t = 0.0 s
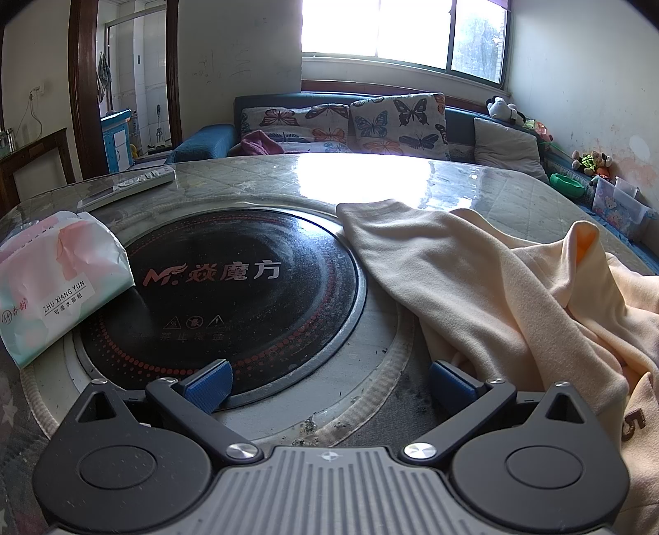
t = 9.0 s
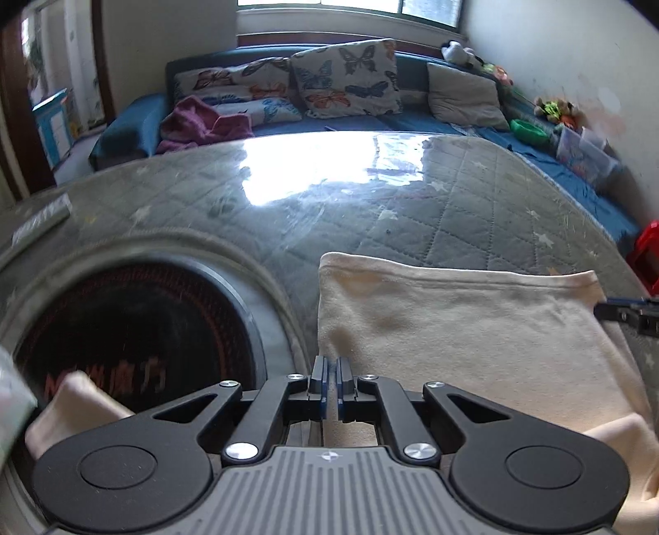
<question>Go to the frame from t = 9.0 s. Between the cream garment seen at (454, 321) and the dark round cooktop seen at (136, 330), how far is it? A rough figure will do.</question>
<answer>~229mm</answer>
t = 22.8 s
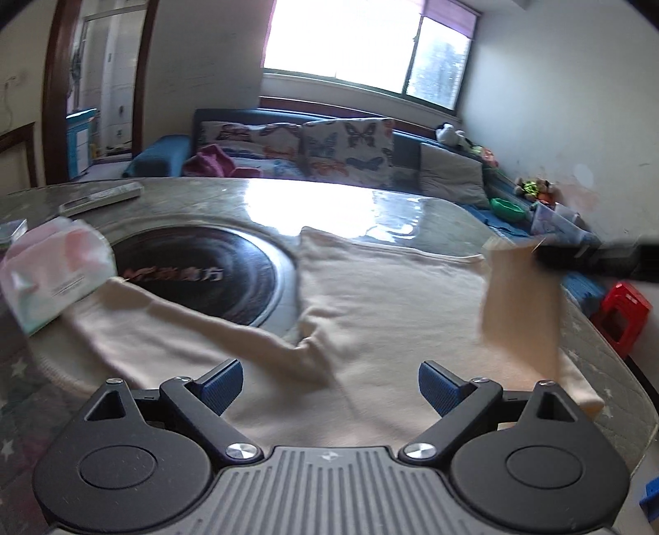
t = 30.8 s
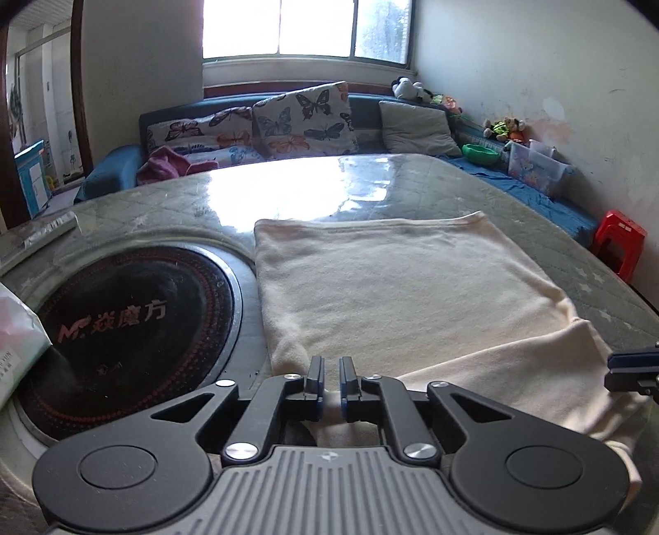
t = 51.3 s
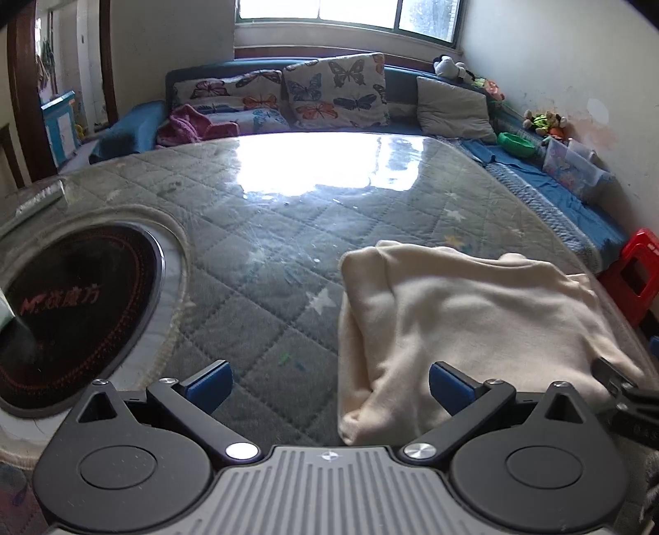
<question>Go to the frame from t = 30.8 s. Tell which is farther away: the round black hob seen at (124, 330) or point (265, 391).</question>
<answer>the round black hob seen at (124, 330)</answer>
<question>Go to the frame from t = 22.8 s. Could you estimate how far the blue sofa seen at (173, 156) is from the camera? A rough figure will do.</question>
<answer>~1134mm</answer>
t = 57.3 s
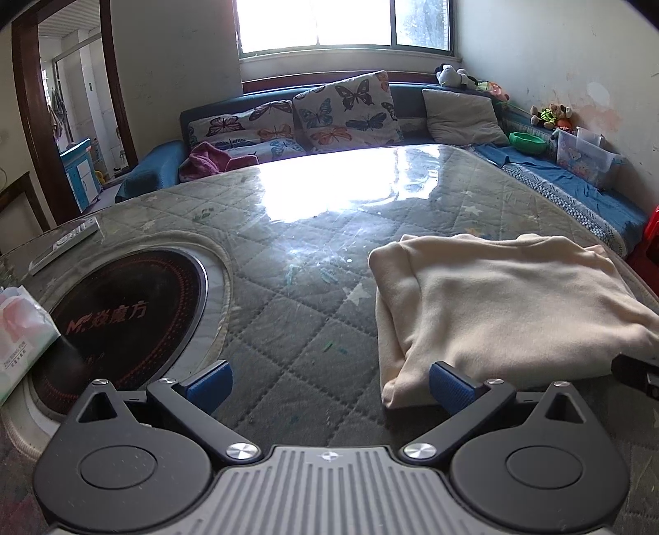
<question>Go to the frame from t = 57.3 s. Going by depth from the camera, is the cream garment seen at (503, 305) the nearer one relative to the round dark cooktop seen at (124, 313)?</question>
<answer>yes</answer>
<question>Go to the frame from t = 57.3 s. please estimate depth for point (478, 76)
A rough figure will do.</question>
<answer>~2101mm</answer>
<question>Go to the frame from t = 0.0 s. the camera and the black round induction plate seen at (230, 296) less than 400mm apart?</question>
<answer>yes</answer>
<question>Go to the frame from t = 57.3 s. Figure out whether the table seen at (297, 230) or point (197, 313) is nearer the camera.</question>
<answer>point (197, 313)</answer>
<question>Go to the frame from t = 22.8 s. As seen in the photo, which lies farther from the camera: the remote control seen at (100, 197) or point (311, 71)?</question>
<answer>point (311, 71)</answer>
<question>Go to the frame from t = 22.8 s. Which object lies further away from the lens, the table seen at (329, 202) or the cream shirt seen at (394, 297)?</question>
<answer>the table</answer>
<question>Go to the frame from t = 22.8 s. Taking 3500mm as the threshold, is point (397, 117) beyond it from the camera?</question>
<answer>no</answer>
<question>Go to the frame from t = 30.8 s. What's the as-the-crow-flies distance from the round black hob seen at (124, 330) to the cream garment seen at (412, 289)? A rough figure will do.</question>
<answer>~246mm</answer>
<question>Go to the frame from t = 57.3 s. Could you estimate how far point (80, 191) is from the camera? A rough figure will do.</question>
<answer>~2110mm</answer>
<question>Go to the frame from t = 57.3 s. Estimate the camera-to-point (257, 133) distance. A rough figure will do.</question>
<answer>~1529mm</answer>
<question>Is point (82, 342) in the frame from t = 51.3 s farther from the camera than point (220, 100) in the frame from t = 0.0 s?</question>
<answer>no</answer>
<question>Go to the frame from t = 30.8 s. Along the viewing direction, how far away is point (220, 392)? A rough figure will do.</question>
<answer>~92mm</answer>
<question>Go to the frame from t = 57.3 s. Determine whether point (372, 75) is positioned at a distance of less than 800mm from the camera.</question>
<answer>no</answer>
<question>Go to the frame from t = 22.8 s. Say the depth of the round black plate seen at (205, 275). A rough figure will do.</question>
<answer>~308mm</answer>
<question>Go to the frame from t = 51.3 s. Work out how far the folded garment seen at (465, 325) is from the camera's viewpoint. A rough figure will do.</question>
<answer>~199mm</answer>
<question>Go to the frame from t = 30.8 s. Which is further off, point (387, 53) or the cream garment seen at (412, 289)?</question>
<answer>point (387, 53)</answer>
